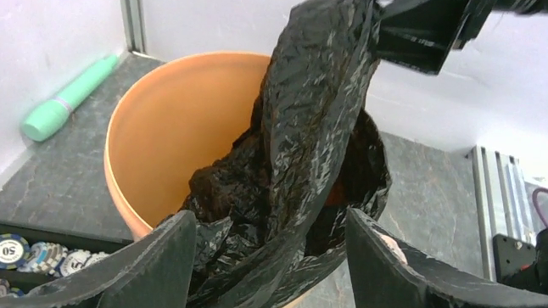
How far should I advance the hand so its fingertips are level with the trash bag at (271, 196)? Roughly is fine. Don't use digits. -> Six centimetres.
